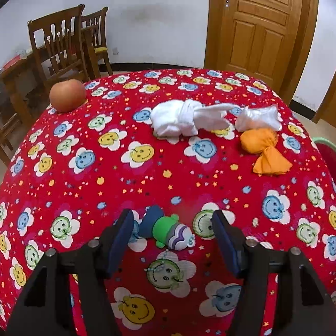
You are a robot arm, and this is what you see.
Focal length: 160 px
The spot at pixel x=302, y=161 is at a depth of 162 mm.
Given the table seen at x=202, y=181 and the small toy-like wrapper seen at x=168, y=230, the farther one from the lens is the table.
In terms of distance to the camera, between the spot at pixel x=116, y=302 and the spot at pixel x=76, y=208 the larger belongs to the spot at pixel x=76, y=208.
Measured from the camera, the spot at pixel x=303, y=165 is 159 mm away.
